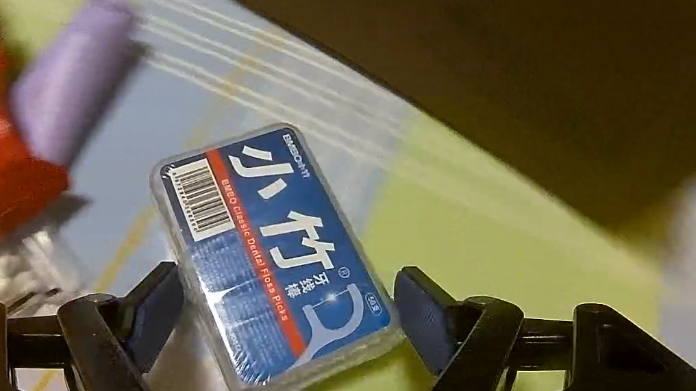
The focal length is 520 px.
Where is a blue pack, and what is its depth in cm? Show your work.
Location: (281, 283)
Edge pixels: (190, 295), (346, 224)
Size in the image = sqrt((346 - 190)^2 + (295 - 224)^2) = 171 px
True size: about 4.5 cm
Distance from the camera = focal length * true size / size in the image = 520 * 4.5 / 171 = 13.7 cm
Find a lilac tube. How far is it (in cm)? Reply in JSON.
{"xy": [59, 95], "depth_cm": 17.5}
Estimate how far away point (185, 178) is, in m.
0.141
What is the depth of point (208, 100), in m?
0.212
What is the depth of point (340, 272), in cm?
13.0
